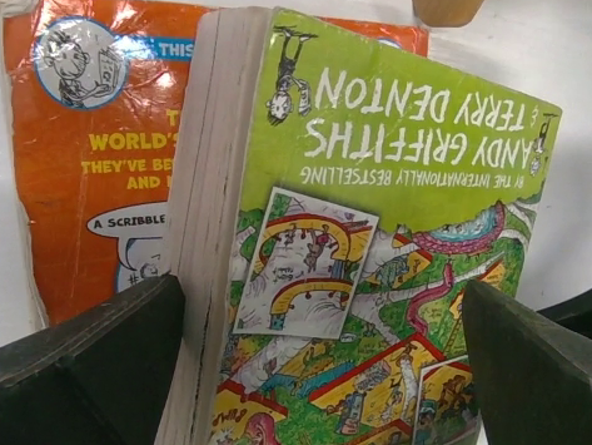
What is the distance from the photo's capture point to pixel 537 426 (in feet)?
0.290

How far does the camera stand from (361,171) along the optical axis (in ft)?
0.474

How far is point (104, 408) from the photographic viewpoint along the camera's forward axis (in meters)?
0.104

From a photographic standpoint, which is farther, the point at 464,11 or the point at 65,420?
the point at 464,11

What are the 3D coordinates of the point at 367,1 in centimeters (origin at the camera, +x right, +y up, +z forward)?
(2.6, 8.0, 19.7)

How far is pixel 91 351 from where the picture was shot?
0.323 feet

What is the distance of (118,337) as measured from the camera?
0.359ft

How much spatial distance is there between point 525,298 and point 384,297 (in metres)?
0.140

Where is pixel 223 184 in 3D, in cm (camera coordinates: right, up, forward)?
(-1.7, 0.9, 13.3)

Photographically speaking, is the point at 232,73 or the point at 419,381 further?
the point at 419,381

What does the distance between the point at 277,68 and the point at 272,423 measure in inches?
3.78

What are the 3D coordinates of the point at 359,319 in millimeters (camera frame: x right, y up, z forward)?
(19, -29, 160)

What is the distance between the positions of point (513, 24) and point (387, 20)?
63mm

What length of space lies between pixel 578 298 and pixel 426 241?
0.324ft

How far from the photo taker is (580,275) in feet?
0.922

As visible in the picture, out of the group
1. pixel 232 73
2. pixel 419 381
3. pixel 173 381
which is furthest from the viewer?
pixel 419 381

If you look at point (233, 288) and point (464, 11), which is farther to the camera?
point (464, 11)

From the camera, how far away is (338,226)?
0.480ft

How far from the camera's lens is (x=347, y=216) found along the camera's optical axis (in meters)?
0.147

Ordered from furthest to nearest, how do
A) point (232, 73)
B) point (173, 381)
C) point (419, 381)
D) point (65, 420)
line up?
1. point (419, 381)
2. point (173, 381)
3. point (232, 73)
4. point (65, 420)

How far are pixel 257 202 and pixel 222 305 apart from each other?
0.027 metres

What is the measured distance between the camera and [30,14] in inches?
5.24

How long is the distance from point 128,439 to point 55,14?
101 millimetres
